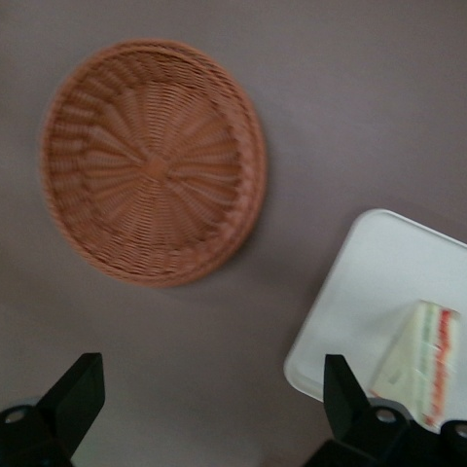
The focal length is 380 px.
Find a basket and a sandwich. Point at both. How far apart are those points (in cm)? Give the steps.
Basket: at (154, 161), depth ~ 48.8 cm
Sandwich: at (420, 356), depth ~ 42.9 cm
Difference in the image plane ~ 39.6 cm
Depth difference = 48.8 - 42.9 = 5.9 cm
Total distance = sqrt(difference in the image plane**2 + depth difference**2) = sqrt(39.6**2 + 5.9**2) = 40.0 cm
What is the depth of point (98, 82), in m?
0.465
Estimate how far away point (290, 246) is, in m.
0.489
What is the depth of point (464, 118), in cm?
43.3
